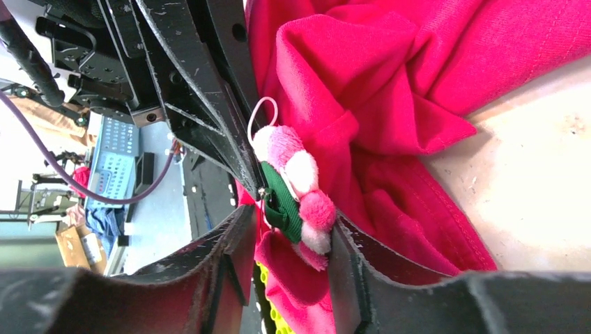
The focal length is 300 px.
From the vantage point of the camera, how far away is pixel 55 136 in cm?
137.5

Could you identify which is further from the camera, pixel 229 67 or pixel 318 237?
pixel 229 67

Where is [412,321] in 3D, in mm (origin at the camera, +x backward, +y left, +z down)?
(-45, -18, 23)

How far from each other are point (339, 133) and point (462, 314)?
0.099 m

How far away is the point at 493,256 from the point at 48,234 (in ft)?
16.741

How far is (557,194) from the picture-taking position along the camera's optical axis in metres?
0.108

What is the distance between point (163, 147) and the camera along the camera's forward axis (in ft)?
1.873

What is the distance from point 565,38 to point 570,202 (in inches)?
2.19

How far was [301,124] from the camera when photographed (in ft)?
0.428

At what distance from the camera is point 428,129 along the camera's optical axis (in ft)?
0.428

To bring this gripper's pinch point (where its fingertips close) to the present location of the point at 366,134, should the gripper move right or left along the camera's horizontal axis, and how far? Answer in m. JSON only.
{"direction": "right", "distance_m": 0.039}

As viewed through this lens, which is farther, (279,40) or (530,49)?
(279,40)

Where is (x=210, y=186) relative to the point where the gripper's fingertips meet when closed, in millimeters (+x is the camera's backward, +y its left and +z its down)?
(-212, 98, 0)

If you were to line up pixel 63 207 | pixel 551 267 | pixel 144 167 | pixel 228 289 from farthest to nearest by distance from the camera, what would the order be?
1. pixel 63 207
2. pixel 144 167
3. pixel 551 267
4. pixel 228 289

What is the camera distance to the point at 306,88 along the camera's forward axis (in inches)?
4.91

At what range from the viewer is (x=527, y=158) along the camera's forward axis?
11.6 centimetres

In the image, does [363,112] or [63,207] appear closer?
[363,112]

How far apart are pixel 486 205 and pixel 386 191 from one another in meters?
0.042

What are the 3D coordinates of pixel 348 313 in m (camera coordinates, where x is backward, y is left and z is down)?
(-0.079, -0.014, 0.038)

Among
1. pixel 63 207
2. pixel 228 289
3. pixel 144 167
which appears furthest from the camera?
pixel 63 207

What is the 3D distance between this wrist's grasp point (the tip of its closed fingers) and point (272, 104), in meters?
0.053

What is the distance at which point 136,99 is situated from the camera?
17.7 centimetres

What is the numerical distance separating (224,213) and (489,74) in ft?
0.904

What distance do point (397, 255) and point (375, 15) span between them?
12.7 centimetres

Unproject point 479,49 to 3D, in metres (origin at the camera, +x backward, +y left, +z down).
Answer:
(-0.114, -0.070, -0.046)

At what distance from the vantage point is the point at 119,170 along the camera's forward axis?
0.708m

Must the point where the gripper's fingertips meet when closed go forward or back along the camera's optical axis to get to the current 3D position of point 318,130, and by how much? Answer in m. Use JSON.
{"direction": "back", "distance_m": 0.022}
